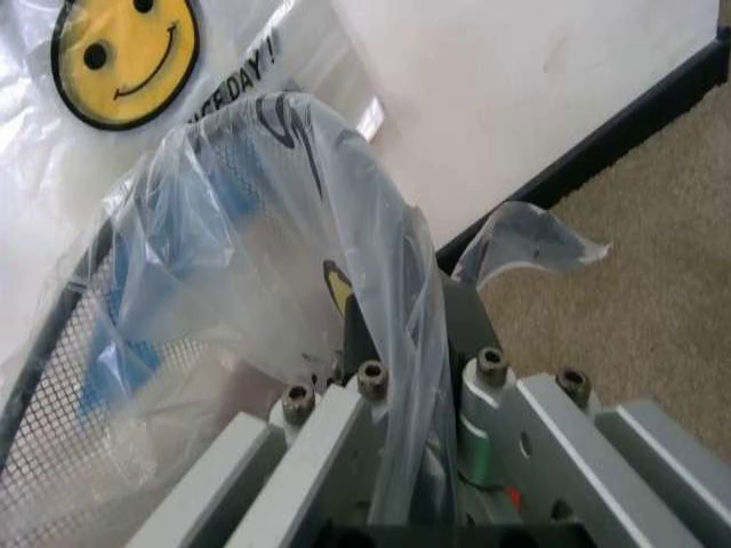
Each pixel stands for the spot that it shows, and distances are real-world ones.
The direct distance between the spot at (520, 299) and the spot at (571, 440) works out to 445 millimeters.
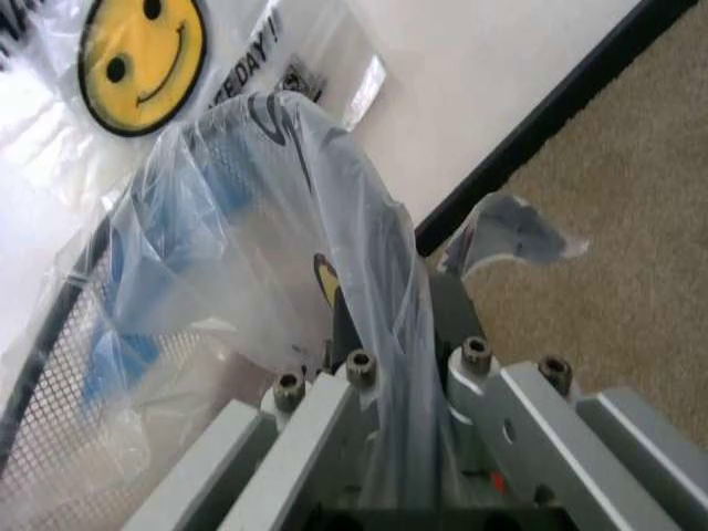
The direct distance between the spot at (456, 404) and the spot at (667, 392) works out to 359 millimeters.
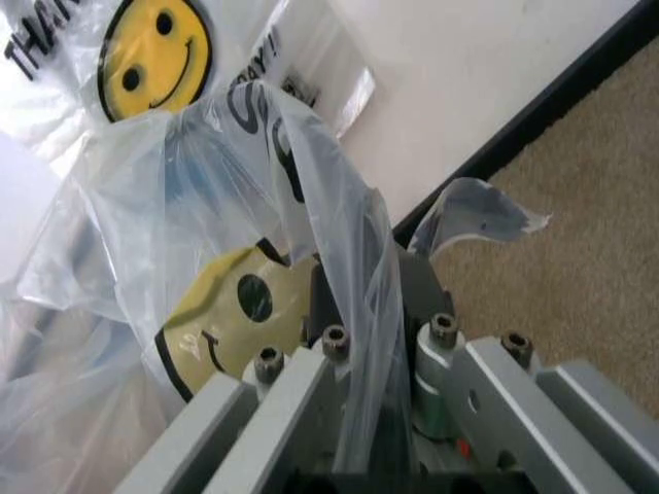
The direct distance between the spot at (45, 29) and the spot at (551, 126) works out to 599 millimeters.
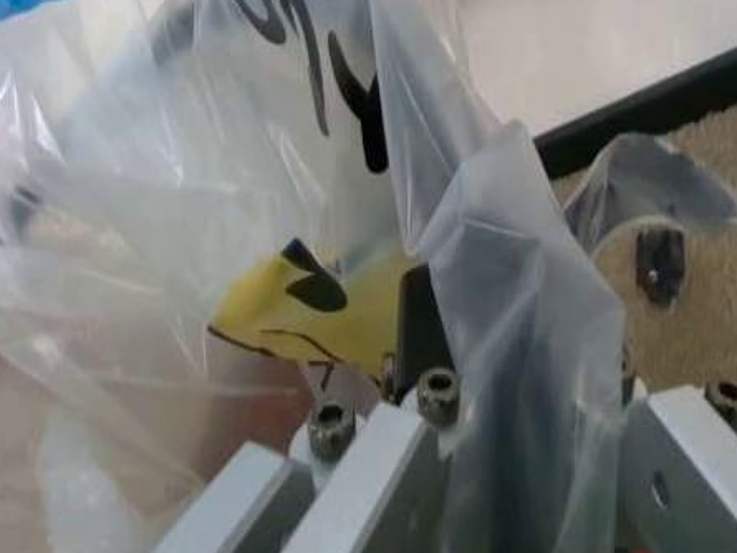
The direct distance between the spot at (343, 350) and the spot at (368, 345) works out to 7 millimeters.
